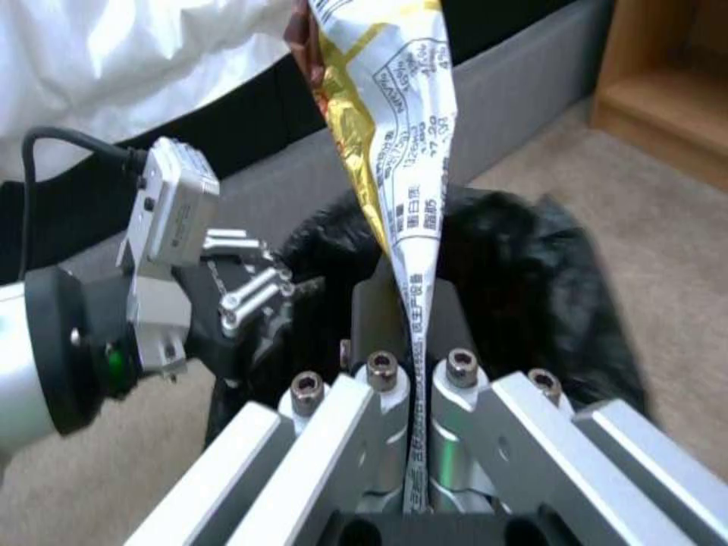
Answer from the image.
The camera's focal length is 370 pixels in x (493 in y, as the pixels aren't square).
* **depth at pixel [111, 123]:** 0.428 metres.
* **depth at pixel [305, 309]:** 0.268 metres.
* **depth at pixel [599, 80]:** 0.816 metres.
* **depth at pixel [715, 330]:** 0.534 metres.
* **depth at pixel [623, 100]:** 0.796 metres.
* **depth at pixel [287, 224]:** 0.640 metres.
